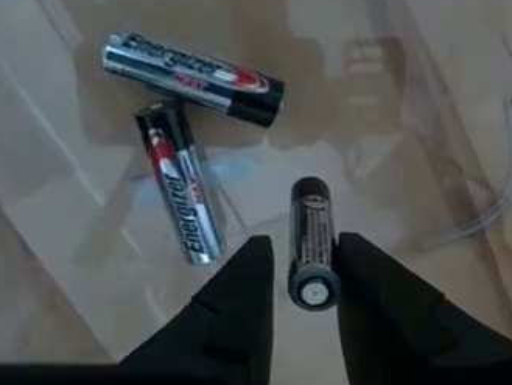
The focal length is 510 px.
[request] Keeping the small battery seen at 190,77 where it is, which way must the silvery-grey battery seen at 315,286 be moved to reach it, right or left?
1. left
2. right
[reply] 1
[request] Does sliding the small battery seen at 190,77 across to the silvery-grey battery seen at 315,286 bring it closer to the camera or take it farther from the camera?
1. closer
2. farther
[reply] 1
